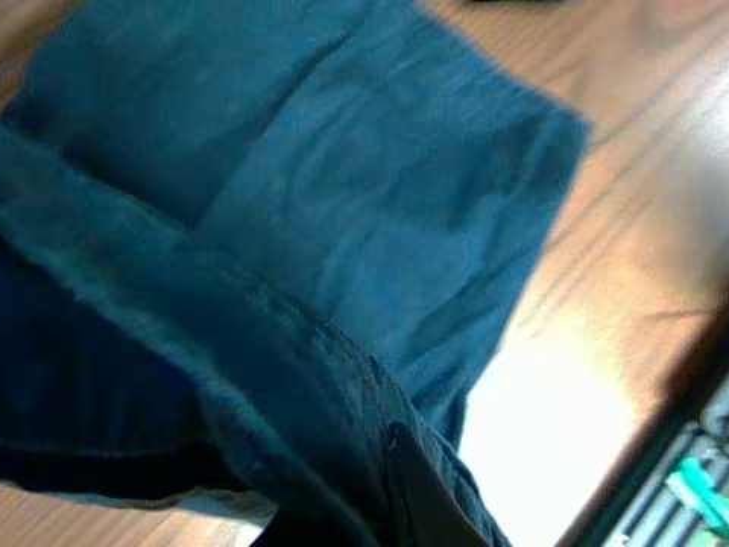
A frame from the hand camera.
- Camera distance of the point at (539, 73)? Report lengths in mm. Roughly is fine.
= 312
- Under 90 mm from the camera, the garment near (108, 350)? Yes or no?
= No.
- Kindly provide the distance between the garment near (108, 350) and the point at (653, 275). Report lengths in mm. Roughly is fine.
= 334
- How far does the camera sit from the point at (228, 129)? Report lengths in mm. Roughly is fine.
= 250
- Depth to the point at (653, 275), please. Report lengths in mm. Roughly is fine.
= 336
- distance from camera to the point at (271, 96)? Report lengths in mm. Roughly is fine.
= 256
